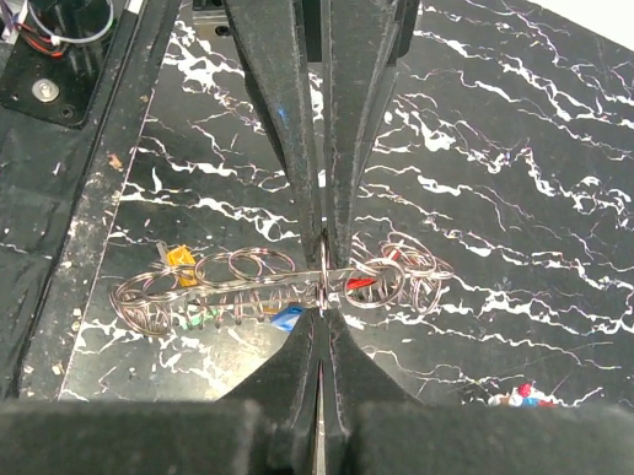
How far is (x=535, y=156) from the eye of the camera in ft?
1.87

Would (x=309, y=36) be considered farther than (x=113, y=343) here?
No

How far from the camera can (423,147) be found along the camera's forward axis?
1.718 ft

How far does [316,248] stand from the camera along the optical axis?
0.15m

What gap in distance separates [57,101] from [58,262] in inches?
5.44

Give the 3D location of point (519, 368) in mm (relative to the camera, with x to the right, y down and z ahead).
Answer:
(217, 141, 505)

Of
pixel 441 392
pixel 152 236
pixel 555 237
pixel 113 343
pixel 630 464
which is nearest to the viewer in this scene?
pixel 630 464

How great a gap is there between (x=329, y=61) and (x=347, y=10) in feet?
0.04

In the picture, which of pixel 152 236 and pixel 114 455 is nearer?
pixel 114 455

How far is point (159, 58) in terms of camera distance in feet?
1.50

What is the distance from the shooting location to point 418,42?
1.807 feet

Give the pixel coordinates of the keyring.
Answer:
[323, 273]

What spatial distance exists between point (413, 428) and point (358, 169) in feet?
0.36

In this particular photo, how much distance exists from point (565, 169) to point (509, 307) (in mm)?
195

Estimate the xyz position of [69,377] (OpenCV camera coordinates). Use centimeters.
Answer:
(-19.7, 11.2, 38.1)

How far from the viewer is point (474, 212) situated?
527mm

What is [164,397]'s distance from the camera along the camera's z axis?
0.40 m

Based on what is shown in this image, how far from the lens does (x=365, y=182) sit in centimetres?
49.4
